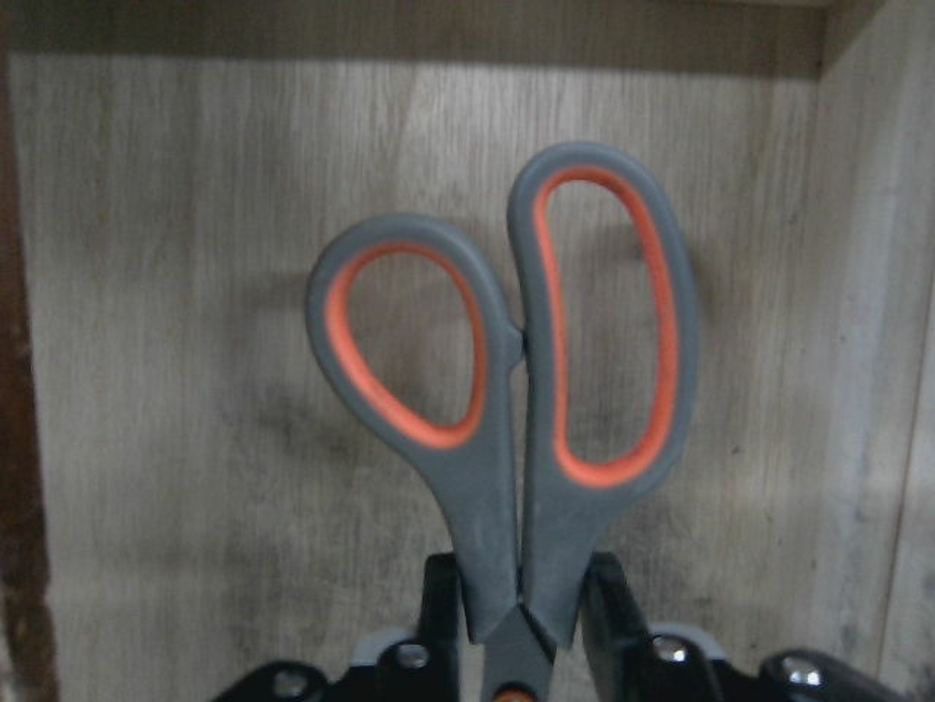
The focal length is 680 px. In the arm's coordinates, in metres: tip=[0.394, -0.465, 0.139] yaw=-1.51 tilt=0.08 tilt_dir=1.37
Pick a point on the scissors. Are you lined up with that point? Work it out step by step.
Scissors: at (520, 610)
Going straight down, the gripper lands at: (520, 597)
Gap right in the picture ≈ 0.000 m
Gap up in the picture ≈ 0.006 m
Picture right, in the arm's axes = (cos(yaw), sin(yaw)) = (cos(-1.51), sin(-1.51)) = (0.061, -0.998)
Picture up, in the arm's axes = (-sin(yaw), cos(yaw)) = (0.998, 0.061)
Move = gap right × picture right + gap up × picture up = 0.000 × (0.061, -0.998) + 0.006 × (0.998, 0.061) = (0.006, 0.000) m
Goal = tip + move = (0.394, -0.465) + (0.006, 0.000) = (0.400, -0.465) m
Distance to move = √(0.006² + 0.000²) = 0.006 m
Lined up (within 0.02 m)? 0.006 < 0.02, so yes
